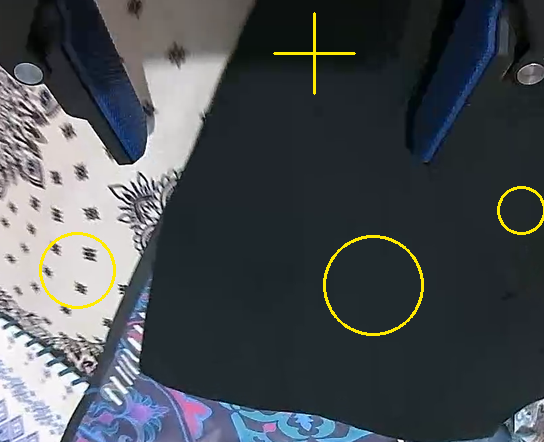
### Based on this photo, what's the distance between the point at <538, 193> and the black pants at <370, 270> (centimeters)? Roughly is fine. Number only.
7

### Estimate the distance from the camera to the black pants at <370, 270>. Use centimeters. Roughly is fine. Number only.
15

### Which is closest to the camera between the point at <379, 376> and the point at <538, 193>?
point at <538, 193>

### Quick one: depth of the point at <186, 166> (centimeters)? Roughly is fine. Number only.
14

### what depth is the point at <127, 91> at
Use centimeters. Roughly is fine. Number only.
10

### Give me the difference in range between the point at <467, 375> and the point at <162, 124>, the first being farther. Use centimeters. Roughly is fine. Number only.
4

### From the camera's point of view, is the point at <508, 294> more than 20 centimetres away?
no

